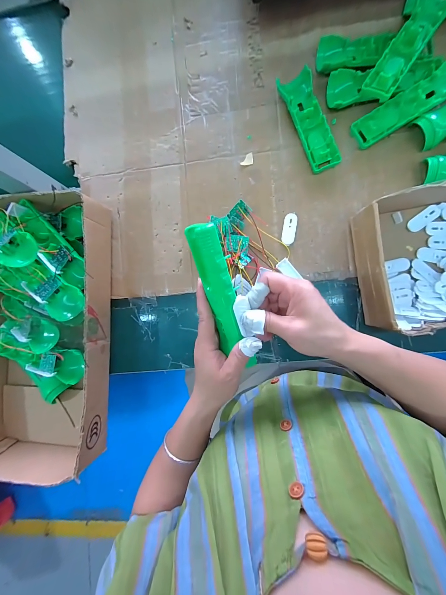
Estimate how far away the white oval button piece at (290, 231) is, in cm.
37.8
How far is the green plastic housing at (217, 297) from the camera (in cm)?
24.6
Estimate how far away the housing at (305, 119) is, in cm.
37.4
